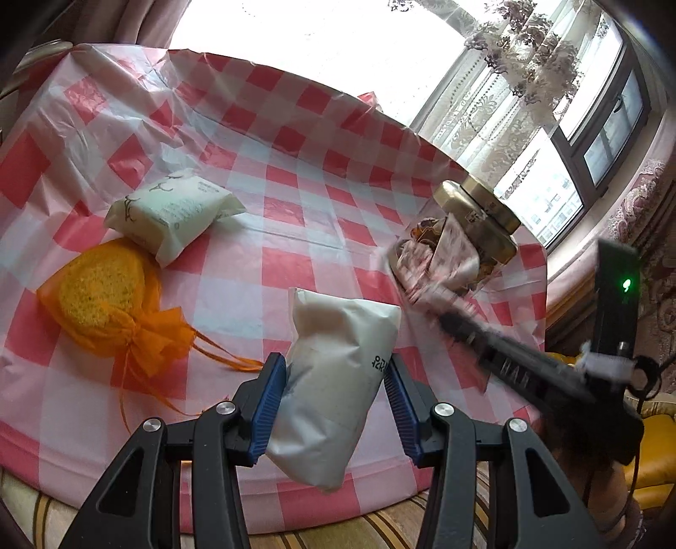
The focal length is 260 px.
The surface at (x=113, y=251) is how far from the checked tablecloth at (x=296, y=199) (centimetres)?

Close to 26.8cm.

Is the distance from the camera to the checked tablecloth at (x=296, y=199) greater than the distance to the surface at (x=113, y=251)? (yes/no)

yes

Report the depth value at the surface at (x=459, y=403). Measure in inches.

It's roughly 9.8in from the lens.

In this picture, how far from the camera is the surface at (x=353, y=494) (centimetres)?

About 14.4cm.

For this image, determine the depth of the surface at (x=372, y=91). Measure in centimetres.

Maybe 47.4cm.

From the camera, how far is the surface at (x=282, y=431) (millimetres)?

It's 93mm away.

